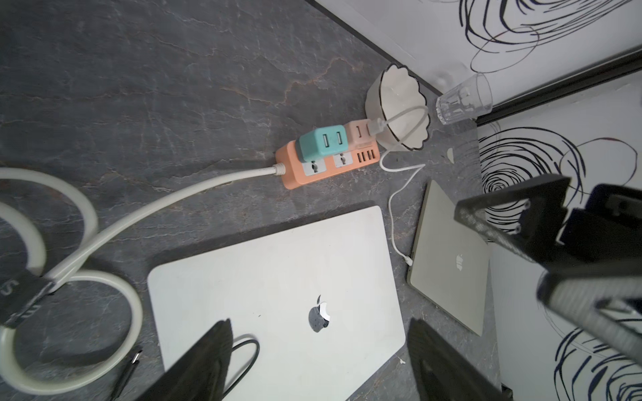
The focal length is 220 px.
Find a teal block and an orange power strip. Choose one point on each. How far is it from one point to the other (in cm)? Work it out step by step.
Teal block: at (324, 142), depth ≈ 22.7 cm
Orange power strip: at (302, 173), depth ≈ 26.0 cm
Difference across the image ≈ 3.5 cm
Depth difference = 26.0 - 22.7 = 3.3 cm
Straight-line distance = √(difference across the image² + depth difference²) = √(3.5² + 3.3²) = 4.8 cm
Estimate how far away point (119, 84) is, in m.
0.196
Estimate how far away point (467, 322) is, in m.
0.481
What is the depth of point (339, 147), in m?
0.236
